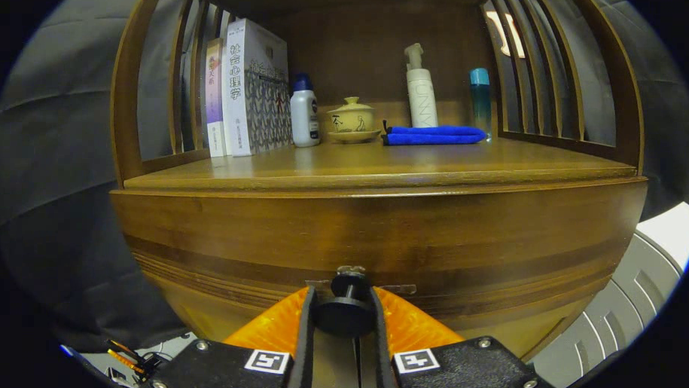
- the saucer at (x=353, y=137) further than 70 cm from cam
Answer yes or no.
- no
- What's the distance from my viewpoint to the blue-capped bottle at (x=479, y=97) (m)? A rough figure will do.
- 0.34 m
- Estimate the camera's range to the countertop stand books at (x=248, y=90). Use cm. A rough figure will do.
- 30 cm
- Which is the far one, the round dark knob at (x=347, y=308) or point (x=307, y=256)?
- point (x=307, y=256)
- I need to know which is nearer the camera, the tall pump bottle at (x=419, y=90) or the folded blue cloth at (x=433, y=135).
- the folded blue cloth
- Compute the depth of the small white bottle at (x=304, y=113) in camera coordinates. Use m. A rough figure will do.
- 0.36 m
